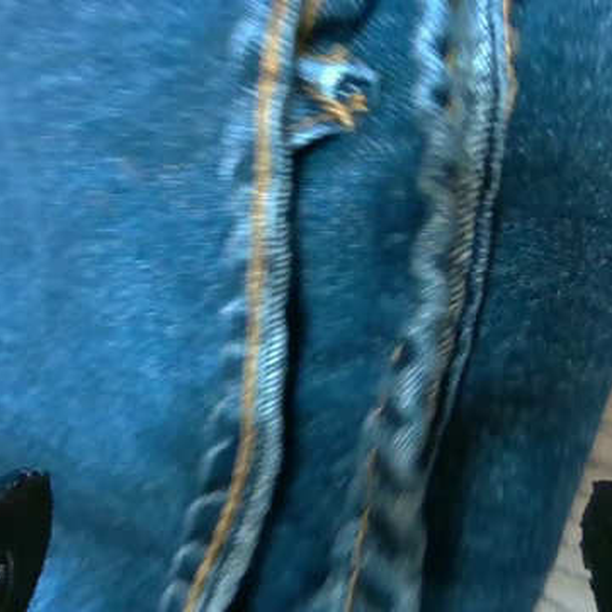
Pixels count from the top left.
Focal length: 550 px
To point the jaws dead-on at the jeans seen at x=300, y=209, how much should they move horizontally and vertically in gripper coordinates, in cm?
left: 0.4 centimeters, then up: 2.5 centimeters

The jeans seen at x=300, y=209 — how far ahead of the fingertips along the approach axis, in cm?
9.2 centimeters

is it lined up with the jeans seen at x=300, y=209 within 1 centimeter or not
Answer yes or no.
no

